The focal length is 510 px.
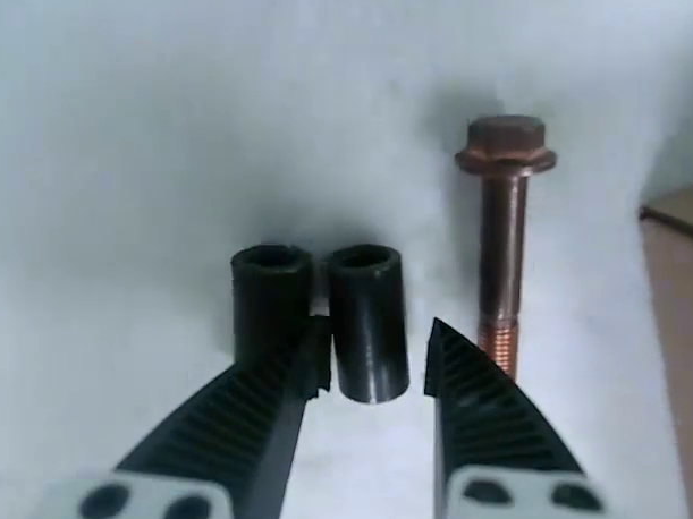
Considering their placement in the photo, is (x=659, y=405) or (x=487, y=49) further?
(x=659, y=405)

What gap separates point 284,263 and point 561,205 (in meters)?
0.067

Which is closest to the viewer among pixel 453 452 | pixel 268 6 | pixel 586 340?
pixel 453 452

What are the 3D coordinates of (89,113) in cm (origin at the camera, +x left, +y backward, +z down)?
(5.7, -11.6, -3.2)

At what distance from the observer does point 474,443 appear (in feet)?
0.288

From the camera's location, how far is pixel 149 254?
0.126 m

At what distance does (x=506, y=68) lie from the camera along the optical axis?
0.360 ft

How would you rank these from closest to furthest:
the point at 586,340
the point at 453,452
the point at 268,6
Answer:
the point at 453,452 → the point at 268,6 → the point at 586,340

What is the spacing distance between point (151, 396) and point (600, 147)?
0.128m

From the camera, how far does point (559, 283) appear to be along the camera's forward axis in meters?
0.126

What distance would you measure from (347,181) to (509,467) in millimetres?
69

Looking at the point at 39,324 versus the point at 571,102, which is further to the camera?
the point at 39,324

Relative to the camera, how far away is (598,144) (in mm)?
114

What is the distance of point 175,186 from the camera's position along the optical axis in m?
0.120

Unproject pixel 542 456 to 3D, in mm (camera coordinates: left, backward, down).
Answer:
(-33, -84, 33)

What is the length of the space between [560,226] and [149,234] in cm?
9.8

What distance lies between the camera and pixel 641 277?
12.4 centimetres

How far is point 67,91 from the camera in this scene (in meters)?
0.114

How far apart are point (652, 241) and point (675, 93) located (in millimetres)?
33

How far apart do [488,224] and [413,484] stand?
82mm

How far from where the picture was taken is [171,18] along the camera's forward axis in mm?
109

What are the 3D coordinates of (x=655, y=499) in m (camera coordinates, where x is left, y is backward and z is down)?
(-0.091, -0.147, 0.071)

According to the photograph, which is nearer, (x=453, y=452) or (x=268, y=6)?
(x=453, y=452)
